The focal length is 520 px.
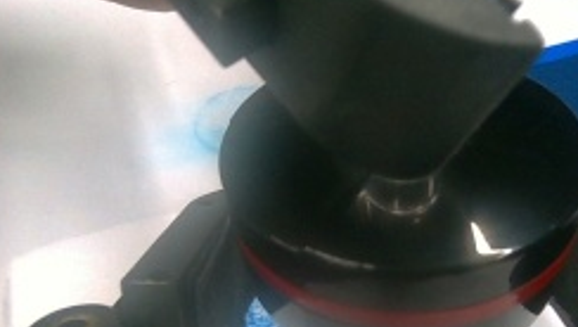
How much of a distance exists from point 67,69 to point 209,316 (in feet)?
0.697

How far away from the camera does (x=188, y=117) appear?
0.759ft

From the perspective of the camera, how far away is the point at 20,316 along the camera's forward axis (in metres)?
0.169

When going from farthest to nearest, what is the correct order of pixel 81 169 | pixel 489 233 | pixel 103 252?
pixel 81 169
pixel 103 252
pixel 489 233

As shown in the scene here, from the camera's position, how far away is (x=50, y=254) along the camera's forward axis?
0.605 ft

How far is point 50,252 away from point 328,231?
0.465 feet

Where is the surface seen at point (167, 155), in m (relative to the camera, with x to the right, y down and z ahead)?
(-0.048, -0.003, 0.216)

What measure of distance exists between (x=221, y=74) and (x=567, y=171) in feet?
0.640

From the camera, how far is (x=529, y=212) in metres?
0.071

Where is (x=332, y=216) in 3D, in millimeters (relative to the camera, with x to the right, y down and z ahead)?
(7, 8, 76)

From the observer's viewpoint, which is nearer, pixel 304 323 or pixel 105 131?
pixel 304 323

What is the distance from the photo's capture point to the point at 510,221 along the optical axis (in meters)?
0.070

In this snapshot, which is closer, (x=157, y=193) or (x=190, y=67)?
(x=157, y=193)

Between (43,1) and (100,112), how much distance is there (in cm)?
10.4

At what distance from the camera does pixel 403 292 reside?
6.8cm

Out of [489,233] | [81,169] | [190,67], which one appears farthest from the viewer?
[190,67]

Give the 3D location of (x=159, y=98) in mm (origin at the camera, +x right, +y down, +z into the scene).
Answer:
(-56, -28, 241)

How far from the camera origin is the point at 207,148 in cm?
21.7

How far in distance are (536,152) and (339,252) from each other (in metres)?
0.037

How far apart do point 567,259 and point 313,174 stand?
0.146ft

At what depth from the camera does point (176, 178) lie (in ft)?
0.677

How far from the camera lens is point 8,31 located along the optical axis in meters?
0.282

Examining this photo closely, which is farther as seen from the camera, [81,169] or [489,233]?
[81,169]
